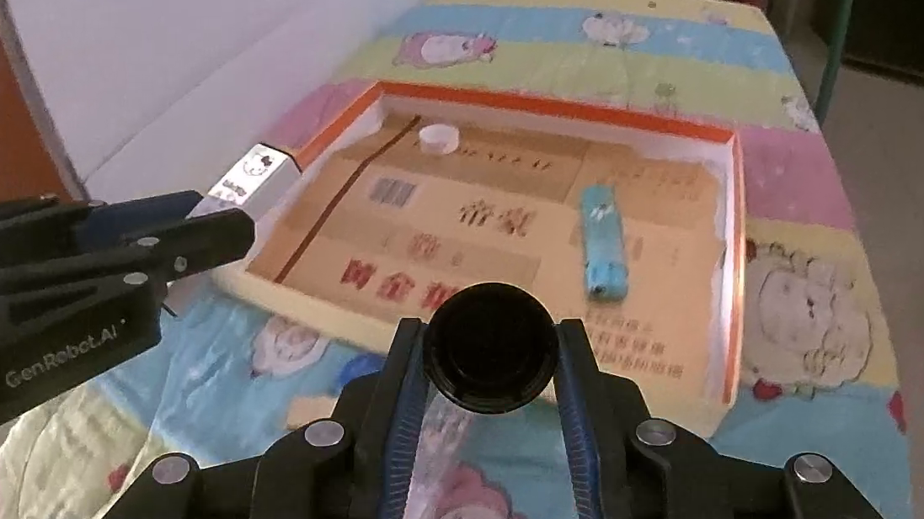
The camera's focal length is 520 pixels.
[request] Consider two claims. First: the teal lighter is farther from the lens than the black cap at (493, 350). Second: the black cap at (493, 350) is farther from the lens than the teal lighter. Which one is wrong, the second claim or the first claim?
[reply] the second claim
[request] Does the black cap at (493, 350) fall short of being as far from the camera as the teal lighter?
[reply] yes
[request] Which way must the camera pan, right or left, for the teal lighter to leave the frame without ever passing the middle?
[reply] left
